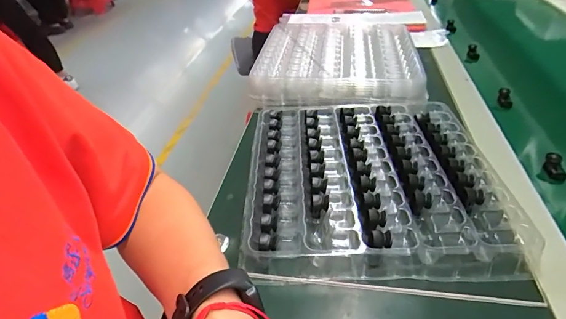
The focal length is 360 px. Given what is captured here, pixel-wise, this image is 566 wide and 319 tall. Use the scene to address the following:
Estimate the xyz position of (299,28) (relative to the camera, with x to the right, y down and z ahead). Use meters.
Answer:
(0.033, -0.253, 0.698)

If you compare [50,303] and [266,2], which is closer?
[50,303]

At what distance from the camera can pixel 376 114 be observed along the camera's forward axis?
1.547 feet

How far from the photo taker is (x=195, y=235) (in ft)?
0.943

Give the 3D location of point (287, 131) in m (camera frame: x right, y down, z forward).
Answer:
(0.006, -0.036, 0.461)

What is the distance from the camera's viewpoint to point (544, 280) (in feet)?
0.981

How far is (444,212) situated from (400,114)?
17.0 centimetres

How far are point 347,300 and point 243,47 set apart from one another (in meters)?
1.241

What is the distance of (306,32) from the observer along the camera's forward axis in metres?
0.682

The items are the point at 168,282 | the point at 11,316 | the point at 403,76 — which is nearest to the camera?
the point at 11,316

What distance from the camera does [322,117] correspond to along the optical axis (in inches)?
19.02

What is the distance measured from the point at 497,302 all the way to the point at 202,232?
0.242 meters

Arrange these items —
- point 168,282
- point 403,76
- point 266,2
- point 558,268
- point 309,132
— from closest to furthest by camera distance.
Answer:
point 168,282 → point 558,268 → point 309,132 → point 403,76 → point 266,2

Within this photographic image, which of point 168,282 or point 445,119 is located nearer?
point 168,282

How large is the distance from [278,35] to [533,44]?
82.9cm

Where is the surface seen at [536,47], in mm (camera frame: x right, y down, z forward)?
(725, -321, 1031)

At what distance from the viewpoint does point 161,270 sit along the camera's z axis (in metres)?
0.277

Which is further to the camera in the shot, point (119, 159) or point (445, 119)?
point (445, 119)

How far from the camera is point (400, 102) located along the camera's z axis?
1.630ft

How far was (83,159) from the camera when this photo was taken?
229 mm

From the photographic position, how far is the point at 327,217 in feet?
1.138

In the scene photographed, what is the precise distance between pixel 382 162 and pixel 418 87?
0.166 metres

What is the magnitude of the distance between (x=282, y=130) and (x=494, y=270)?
0.270 meters
